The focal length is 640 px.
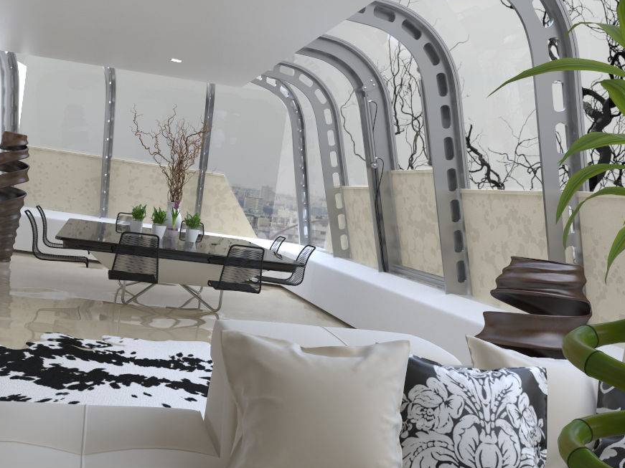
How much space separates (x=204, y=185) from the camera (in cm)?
1052

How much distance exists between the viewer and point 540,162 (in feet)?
14.8

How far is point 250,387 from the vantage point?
6.16 ft

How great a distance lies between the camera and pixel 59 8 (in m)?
6.04

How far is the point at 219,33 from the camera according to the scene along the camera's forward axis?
614 cm

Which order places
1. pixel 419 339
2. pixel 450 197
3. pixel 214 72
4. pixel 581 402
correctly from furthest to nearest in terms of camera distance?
pixel 214 72, pixel 450 197, pixel 419 339, pixel 581 402

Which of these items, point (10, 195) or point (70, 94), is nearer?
point (10, 195)

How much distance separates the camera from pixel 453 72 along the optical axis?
5.88 meters

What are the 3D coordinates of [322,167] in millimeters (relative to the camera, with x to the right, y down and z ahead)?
(139, -928, 8856)

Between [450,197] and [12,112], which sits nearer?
[450,197]

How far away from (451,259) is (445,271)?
135 millimetres

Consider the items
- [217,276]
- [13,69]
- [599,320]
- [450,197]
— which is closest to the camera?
[599,320]

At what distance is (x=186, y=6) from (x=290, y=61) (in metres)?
3.17

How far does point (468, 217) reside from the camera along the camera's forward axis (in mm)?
5970

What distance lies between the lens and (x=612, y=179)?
4324 mm

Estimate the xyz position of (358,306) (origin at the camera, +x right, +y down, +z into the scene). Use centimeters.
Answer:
(53, 84, 737)

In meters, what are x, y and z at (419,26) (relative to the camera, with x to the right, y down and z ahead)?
(0.97, -1.88, 5.79)

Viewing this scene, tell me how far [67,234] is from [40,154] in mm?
4701

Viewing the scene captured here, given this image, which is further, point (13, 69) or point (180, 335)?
point (13, 69)

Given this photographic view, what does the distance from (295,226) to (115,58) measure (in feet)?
13.6

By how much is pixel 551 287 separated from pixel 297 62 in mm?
5668

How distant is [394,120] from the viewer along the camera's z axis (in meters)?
7.23

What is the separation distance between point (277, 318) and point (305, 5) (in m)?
3.85
